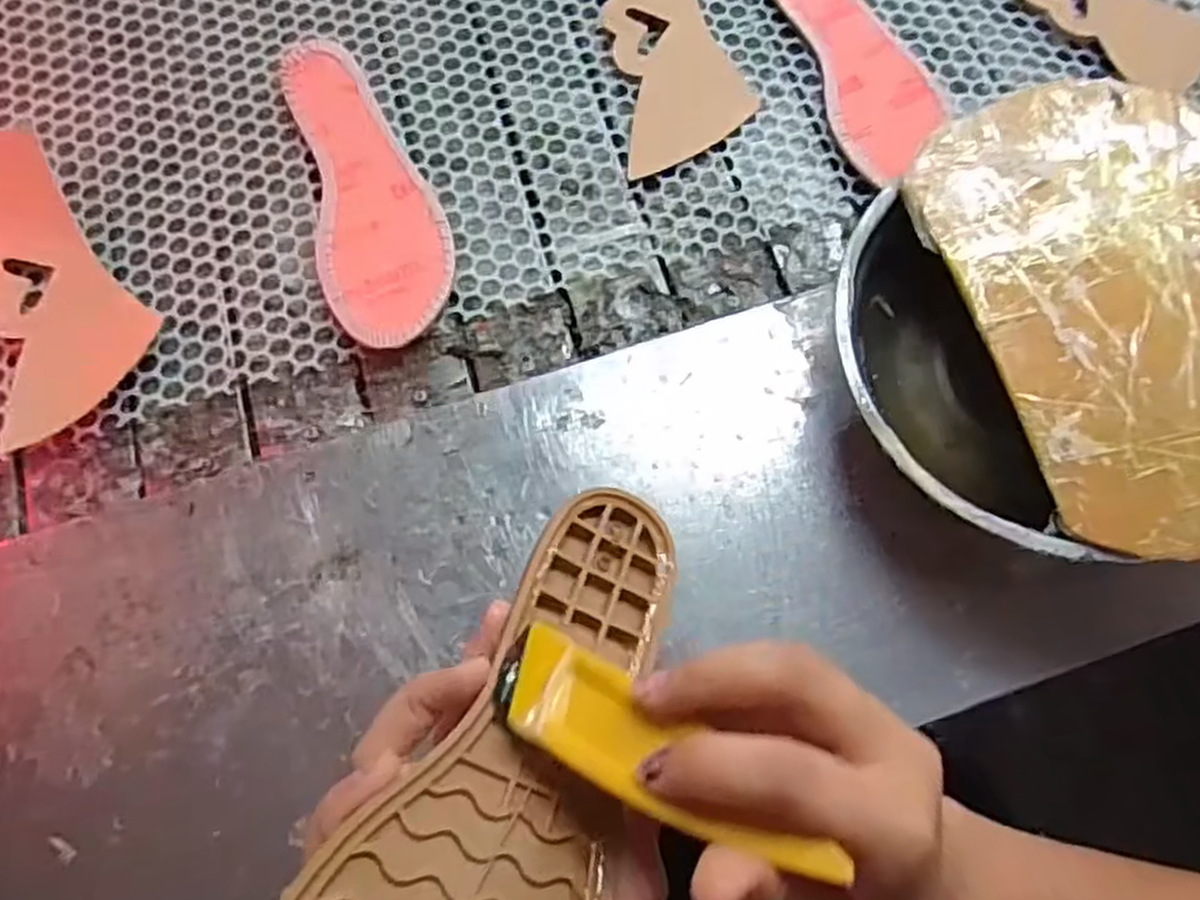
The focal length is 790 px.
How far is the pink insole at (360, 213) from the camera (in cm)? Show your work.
Edge pixels: (331, 41), (391, 348)
Physical size ≈ 19.9 cm
Apparent size = √((391 − 331)² + (348 − 41)²) = 313 px
Distance from the camera = focal length × physical size ÷ apparent size = 790 × 19.9 ÷ 313 = 50.2 cm
